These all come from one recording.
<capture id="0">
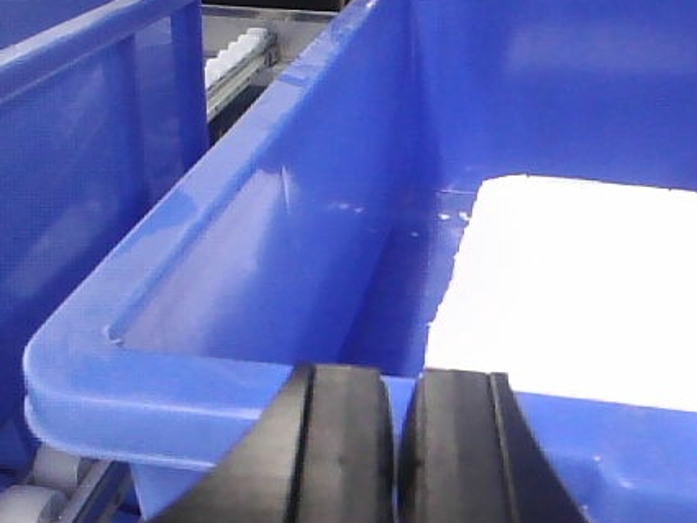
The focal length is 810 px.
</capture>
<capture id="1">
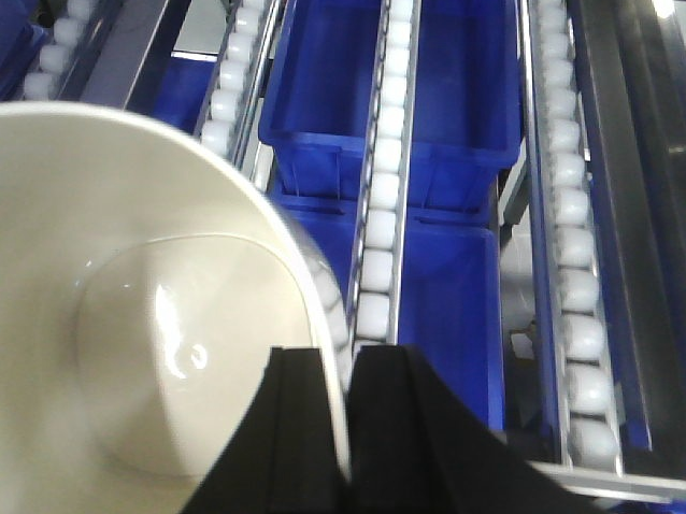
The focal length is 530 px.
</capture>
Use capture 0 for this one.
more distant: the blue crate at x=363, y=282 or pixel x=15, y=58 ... The blue crate at x=363, y=282
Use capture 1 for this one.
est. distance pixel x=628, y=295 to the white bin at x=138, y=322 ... 13.1 inches
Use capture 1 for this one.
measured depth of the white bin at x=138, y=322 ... 7.0 inches
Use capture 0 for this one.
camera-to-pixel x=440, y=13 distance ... 22.4 inches
